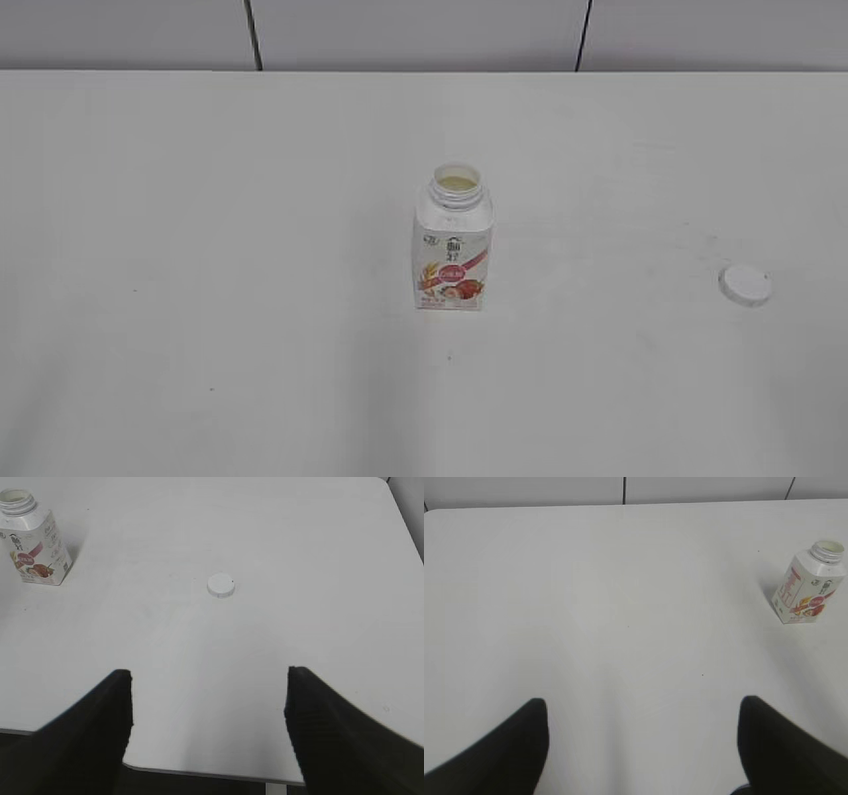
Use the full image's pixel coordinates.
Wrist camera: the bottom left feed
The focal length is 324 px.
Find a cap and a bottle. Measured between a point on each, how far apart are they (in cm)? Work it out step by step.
Cap: pixel (220, 585), depth ≈ 46.3 cm
Bottle: pixel (32, 539), depth ≈ 40.1 cm
Offset across the image ≈ 23.7 cm
Depth offset = 46.3 − 40.1 = 6.2 cm
Straight-line distance = √(offset across the image² + depth offset²) = √(23.7² + 6.2²) = 24.5 cm
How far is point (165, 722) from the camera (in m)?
0.345
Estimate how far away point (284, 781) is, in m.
0.316
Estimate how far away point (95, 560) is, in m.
0.493
